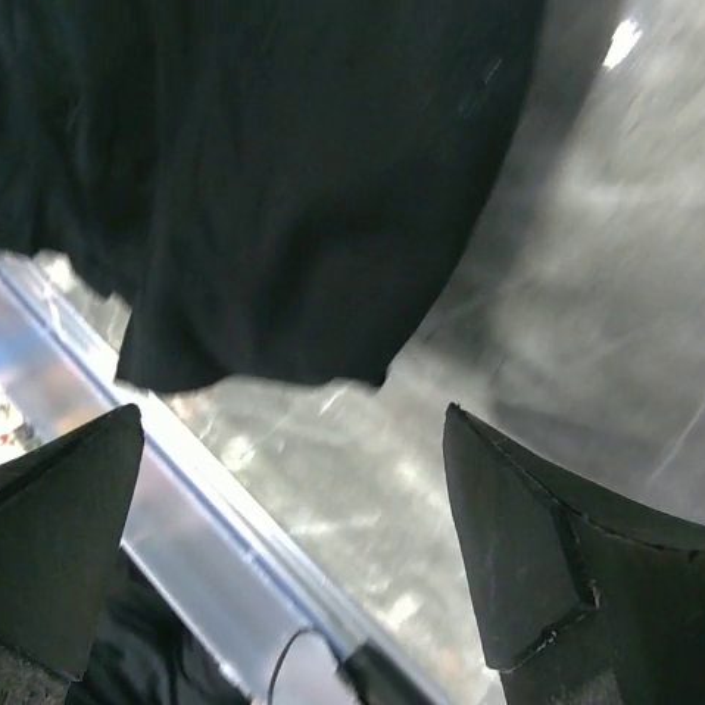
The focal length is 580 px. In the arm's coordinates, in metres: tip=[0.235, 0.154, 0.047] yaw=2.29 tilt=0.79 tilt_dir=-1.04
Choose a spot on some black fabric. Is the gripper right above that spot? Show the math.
Black fabric: pixel (267, 168)
Where the gripper would land: (325, 393)
Offset right in the image: about -0.025 m
Offset up in the image: about 0.054 m
Image right, in the arm's axes = (cos(yaw), sin(yaw)) = (cos(2.29), sin(2.29)) = (-0.659, 0.752)
Image up, in the arm's axes = (-sin(yaw), cos(yaw)) = (-0.752, -0.659)
Move = offset right * image right + offset up * image up = -0.025 * (-0.659, 0.752) + 0.054 * (-0.752, -0.659) = (-0.024, -0.054) m
Target = tip + move = (0.235, 0.154) + (-0.024, -0.054) = (0.211, 0.100) m
Distance to move = sqrt((-0.024)^2 + (-0.054)^2) = 0.059 m
Lined up (within 0.02 m)? 0.059 >= 0.02, so no
